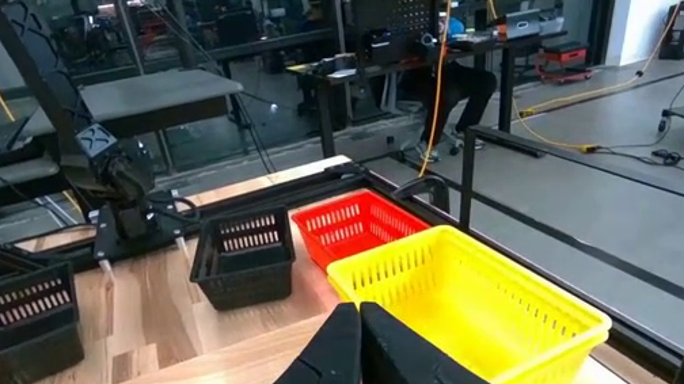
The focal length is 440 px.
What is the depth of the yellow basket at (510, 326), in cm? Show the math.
Physical size ~ 16.1 cm
Edges: (374, 249), (580, 367)
Size in the image = sqrt((580 - 374)**2 + (367 - 249)**2) = 237 px
Depth = focal length * physical size / size in the image = 440 * 16.1 / 237 = 29.9 cm
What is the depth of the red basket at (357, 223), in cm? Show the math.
Physical size ~ 12.4 cm
Edges: (306, 242), (397, 206)
Size in the image = sqrt((397 - 306)**2 + (242 - 206)**2) = 98 px
Depth = focal length * physical size / size in the image = 440 * 12.4 / 98 = 55.7 cm
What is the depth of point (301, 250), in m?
0.587
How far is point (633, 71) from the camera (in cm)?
427.1
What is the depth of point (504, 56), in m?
2.915
